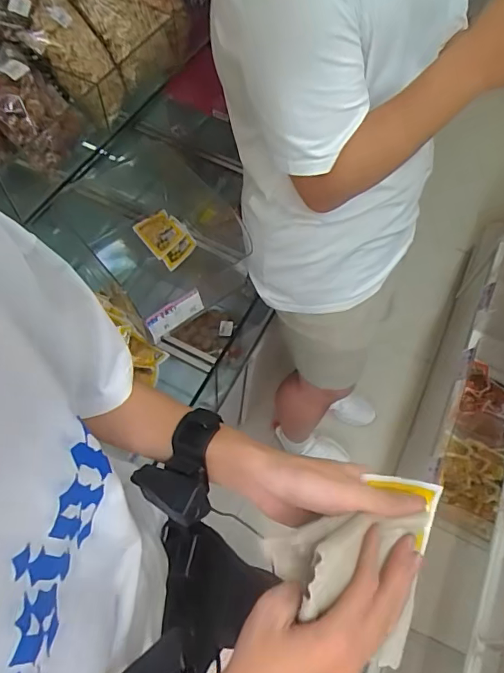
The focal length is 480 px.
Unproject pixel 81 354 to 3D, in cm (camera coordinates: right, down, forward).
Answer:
(-14.7, 1.5, 41.0)

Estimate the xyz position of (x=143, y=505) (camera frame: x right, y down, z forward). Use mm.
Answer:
(-133, 206, 582)

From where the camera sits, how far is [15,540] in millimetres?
288

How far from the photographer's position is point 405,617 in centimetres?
39.0

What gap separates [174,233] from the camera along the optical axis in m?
0.996

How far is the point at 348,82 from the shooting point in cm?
57.8

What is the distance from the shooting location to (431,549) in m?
1.165

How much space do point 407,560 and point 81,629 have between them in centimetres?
26.7

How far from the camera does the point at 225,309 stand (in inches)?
46.09

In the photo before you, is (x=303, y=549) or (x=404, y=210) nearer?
(x=303, y=549)

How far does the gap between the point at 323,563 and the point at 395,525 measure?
0.088 metres

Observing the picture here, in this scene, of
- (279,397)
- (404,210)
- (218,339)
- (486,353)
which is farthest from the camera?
(486,353)

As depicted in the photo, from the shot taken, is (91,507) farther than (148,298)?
No

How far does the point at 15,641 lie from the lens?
29.2 centimetres

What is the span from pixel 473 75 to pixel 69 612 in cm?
65.6

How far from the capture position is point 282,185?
78.8cm

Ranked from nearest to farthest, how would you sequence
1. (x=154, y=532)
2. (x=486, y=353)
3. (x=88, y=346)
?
(x=88, y=346)
(x=154, y=532)
(x=486, y=353)

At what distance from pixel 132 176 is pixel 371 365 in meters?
1.202

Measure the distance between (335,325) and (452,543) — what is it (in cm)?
63.9

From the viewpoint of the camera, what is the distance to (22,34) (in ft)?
2.732

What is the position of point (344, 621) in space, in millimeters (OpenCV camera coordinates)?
(65, 200, 334)

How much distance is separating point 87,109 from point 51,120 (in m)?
0.095

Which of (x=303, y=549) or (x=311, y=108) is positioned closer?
(x=303, y=549)
